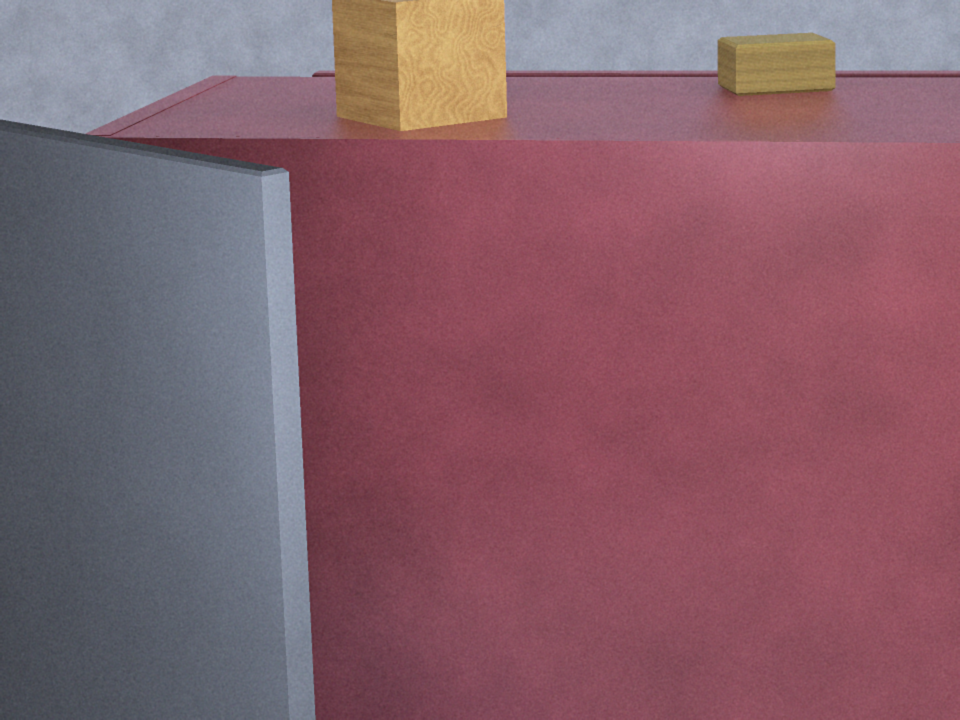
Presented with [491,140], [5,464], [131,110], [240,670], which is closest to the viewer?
[240,670]

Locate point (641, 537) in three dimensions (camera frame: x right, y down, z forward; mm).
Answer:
(68, 74, 1007)

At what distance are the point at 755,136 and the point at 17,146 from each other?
1.369 feet

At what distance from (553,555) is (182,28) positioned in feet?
9.13

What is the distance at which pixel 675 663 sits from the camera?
3.342 feet

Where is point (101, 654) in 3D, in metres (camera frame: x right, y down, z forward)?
(-0.101, 0.078, 0.640)

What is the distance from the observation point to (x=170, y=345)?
0.59 metres

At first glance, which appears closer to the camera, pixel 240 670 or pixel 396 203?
pixel 240 670

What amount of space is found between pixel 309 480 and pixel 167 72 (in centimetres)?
275.2

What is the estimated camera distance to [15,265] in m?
0.63

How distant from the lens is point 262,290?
557 millimetres

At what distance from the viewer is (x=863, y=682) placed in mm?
1004

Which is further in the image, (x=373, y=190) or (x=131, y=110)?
(x=131, y=110)

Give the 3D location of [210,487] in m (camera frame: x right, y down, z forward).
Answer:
(-0.066, 0.031, 0.588)

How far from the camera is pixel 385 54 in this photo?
100.5 centimetres

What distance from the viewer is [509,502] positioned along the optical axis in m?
1.02

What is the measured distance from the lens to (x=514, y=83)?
1.13m

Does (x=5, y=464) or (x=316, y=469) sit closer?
(x=5, y=464)

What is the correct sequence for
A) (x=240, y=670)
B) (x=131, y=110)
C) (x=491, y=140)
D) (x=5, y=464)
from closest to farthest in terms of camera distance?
1. (x=240, y=670)
2. (x=5, y=464)
3. (x=491, y=140)
4. (x=131, y=110)

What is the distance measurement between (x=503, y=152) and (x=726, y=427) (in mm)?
145

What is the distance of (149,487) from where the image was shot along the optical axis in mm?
607

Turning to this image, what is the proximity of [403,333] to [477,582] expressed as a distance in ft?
0.37

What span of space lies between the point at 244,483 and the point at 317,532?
0.46 m
